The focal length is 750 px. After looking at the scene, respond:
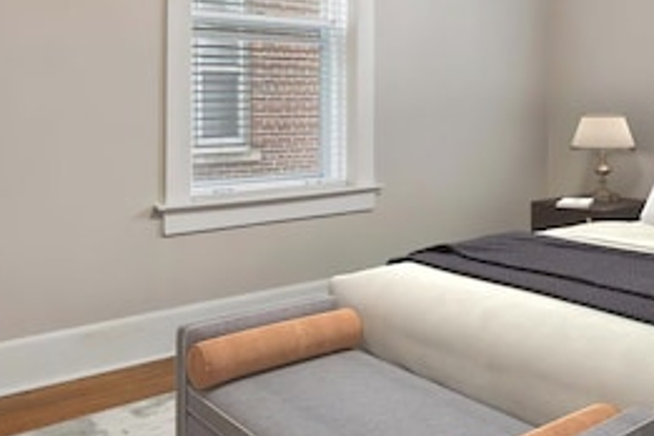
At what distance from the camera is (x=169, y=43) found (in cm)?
354

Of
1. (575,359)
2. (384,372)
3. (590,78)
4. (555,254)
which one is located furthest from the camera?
(590,78)

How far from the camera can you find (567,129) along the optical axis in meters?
4.78

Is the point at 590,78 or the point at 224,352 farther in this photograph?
the point at 590,78

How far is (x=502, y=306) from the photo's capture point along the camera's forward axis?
85.7 inches

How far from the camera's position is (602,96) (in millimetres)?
4489

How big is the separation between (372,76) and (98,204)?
150 cm

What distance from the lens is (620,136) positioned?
402cm

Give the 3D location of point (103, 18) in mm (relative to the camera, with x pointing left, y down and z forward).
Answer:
(926, -869, 3411)

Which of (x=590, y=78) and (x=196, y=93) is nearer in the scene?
(x=196, y=93)

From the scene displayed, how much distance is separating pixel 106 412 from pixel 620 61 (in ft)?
10.8

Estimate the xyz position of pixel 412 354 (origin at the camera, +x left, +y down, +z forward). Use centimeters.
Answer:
(-27, 40, 234)

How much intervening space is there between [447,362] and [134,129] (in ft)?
6.45

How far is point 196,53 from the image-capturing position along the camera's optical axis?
3693 mm

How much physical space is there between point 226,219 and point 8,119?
1.03 meters

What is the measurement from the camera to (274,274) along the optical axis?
13.2 feet

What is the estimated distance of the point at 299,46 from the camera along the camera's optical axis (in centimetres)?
397

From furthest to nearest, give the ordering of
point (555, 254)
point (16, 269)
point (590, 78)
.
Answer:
point (590, 78) → point (16, 269) → point (555, 254)

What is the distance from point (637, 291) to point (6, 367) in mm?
2508

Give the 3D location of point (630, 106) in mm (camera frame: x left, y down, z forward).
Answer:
(-1852, -669, 4313)

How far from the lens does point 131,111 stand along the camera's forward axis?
353cm

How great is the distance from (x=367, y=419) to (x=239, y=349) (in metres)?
0.51

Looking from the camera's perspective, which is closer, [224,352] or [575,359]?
[575,359]
